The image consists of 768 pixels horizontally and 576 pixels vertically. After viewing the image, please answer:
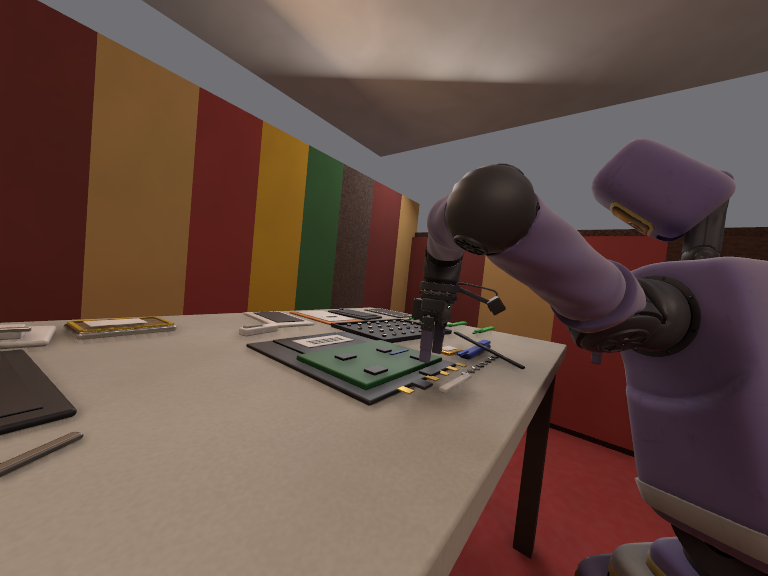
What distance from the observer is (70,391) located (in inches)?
13.16

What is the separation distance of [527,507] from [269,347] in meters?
1.053

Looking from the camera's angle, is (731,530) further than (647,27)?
No

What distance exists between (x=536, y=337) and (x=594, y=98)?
63.32 inches

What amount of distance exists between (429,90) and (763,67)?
1.742 meters

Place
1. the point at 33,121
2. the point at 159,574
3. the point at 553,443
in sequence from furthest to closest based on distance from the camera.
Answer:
the point at 553,443 → the point at 33,121 → the point at 159,574

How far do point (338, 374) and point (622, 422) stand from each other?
2.045 m

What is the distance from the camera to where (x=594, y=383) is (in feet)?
5.774

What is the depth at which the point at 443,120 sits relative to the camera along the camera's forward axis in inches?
88.67

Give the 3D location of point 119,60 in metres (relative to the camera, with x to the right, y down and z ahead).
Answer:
(-0.918, -0.790, 0.979)

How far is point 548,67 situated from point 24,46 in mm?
2216

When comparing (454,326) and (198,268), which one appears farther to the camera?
(198,268)

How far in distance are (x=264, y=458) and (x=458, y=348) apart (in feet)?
1.957

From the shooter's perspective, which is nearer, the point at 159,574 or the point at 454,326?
the point at 159,574

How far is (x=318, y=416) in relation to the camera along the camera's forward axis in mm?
335

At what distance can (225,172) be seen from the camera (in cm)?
128.5

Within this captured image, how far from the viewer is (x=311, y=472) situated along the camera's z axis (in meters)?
0.241

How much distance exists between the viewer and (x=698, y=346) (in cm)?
33.3

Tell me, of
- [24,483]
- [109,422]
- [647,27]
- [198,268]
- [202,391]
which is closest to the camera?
[24,483]

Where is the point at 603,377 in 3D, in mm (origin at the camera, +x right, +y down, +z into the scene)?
(1349, 550, 1734)

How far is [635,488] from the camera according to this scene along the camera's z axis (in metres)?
1.391

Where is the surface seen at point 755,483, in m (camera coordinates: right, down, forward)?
(0.361, 0.190, 0.274)

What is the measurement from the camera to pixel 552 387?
94.4cm
